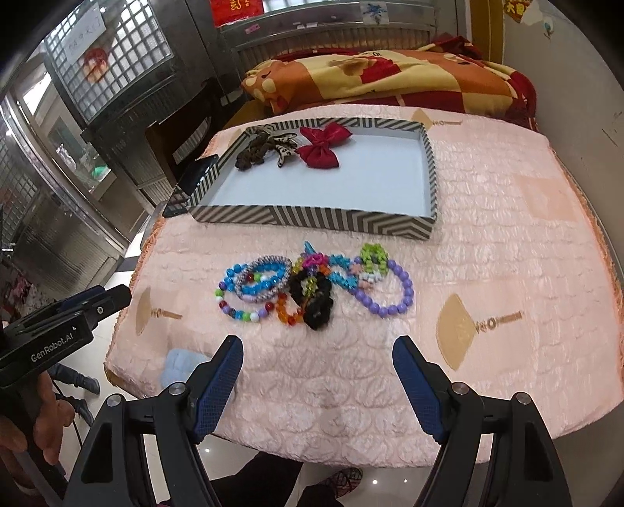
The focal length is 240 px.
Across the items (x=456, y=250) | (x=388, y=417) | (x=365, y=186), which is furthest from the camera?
(x=365, y=186)

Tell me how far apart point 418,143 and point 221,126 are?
70.3 centimetres

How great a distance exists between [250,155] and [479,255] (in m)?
0.361

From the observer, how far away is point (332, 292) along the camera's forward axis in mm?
233

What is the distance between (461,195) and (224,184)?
0.362 m

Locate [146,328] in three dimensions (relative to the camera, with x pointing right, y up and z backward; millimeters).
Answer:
(-222, -69, -255)

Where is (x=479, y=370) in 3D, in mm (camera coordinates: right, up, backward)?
(150, -85, -167)

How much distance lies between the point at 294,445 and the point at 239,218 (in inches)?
10.41

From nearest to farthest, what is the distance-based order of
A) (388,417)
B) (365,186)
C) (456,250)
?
(388,417)
(456,250)
(365,186)

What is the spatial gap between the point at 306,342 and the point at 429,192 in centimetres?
21.7

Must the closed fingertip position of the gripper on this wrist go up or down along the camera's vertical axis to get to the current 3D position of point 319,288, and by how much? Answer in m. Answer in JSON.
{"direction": "up", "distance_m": 0.025}

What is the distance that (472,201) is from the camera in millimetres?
256

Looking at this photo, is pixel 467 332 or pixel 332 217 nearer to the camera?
pixel 467 332

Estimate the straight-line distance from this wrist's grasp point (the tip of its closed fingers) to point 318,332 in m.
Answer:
0.088

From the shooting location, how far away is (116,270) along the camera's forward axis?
5.199ft

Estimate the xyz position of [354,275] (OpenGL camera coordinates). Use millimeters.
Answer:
(39, 0, -229)

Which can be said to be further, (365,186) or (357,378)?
(365,186)

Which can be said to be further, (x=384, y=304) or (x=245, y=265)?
(x=245, y=265)

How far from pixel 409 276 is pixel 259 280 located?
157 mm

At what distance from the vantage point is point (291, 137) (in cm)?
32.7

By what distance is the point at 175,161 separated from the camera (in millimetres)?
476

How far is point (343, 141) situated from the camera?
1.172 ft

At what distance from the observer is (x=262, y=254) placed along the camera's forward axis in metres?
0.274

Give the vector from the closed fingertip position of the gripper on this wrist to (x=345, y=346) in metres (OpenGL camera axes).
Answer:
(0.026, -0.025, -0.077)

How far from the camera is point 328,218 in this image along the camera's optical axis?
0.251 metres

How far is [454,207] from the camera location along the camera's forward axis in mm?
256

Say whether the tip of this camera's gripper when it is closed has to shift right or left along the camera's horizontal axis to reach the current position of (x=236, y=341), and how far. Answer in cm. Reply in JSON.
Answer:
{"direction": "left", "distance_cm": 3.7}
